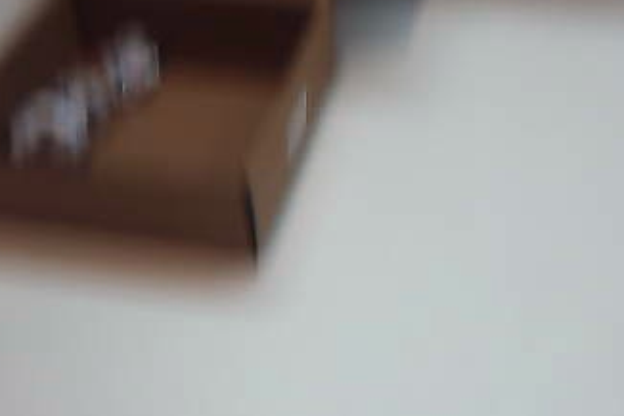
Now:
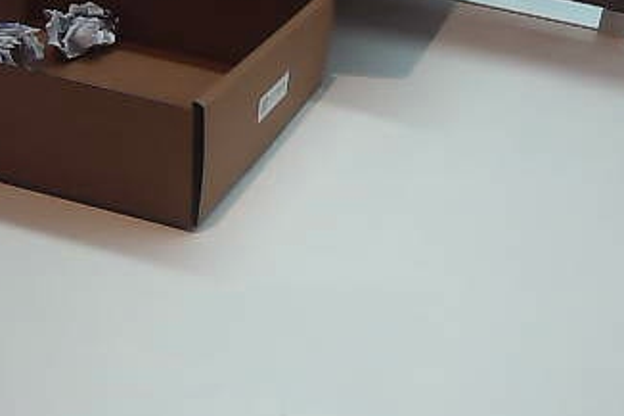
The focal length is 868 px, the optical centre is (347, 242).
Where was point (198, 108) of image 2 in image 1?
[245, 182]
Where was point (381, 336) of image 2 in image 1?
[405, 336]
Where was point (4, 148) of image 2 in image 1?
[105, 229]
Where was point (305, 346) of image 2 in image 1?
[351, 355]
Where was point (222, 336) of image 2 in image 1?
[291, 357]
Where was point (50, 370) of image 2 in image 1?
[180, 407]
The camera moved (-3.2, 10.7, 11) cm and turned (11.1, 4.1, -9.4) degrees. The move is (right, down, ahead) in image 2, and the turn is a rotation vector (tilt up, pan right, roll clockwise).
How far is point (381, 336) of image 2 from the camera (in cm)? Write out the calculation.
Same point in image 1: (405, 336)
Lens distortion: small
With the camera's turn undone = (405, 336) rotated by (-11.1, -4.1, 9.4) degrees = (313, 515)
Parallax in y = 515 - 336 = 179 px
Pixels from centre = 515 - 242 = 273 px
Depth = (focal length · move down - pixels from centre · move ahead) / parallax = (868 · 10.7 - 273 · 11) / 179 = (9287.6 - 3003) / 179 = 6284.6 / 179 = 35.1 cm
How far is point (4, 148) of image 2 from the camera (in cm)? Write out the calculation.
Same point in image 1: (105, 229)
Lens distortion: small
With the camera's turn undone = (105, 229) rotated by (-11.1, -4.1, 9.4) degrees = (25, 353)
Parallax in y = 353 - 148 = 205 px
Pixels from centre = 353 - 242 = 111 px
Depth = (focal length · move down - pixels from centre · move ahead) / parallax = (868 · 10.7 - 111 · 11) / 205 = (9287.6 - 1221) / 205 = 8066.6 / 205 = 39.3 cm
